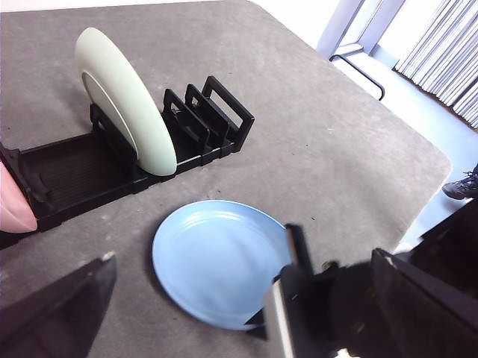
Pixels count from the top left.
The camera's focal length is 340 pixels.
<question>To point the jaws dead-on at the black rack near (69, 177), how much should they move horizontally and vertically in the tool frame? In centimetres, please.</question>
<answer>left by 23.7 cm; down by 8.7 cm</answer>
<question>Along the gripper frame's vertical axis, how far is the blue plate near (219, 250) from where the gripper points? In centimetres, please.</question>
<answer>down by 18.4 cm</answer>
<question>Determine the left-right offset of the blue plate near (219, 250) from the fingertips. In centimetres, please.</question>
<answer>left by 3.5 cm</answer>
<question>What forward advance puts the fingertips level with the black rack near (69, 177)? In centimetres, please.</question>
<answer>32.5 cm</answer>
